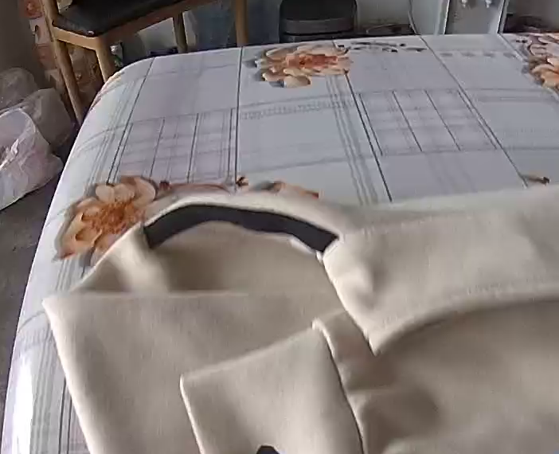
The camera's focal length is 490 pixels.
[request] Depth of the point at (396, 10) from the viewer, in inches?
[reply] 65.7 in
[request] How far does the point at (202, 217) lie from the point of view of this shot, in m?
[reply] 0.270 m
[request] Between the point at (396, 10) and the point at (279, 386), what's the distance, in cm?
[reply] 175.6 cm
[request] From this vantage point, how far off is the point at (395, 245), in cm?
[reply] 22.7 cm
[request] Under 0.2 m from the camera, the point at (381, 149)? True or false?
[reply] False
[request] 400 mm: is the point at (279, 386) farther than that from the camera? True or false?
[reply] False
